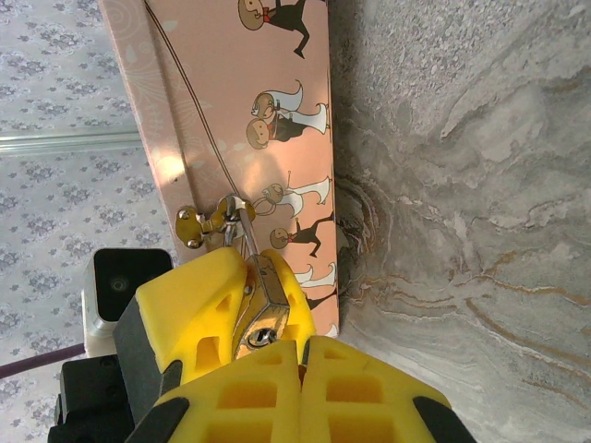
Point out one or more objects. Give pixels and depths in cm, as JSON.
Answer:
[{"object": "small hasp", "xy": [205, 221], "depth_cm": 16.1}]

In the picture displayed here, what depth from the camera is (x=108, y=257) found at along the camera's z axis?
188 mm

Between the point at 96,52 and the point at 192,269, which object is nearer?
the point at 192,269

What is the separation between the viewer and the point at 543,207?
0.320ft

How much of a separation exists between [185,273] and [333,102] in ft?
0.444

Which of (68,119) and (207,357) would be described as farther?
(68,119)

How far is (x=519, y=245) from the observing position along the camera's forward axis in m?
0.106

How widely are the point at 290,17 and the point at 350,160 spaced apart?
8.0cm

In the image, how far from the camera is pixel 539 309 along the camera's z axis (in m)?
0.103

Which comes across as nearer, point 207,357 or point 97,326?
point 207,357

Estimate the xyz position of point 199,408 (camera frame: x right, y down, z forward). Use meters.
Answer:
(-0.017, 0.032, 0.061)

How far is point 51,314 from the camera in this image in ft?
2.185

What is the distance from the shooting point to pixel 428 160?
139 mm

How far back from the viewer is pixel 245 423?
0.059 meters

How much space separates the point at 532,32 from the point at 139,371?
15.2 cm

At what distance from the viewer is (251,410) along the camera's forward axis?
6.0cm

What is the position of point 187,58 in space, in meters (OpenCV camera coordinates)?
(-0.041, -0.061, 0.134)
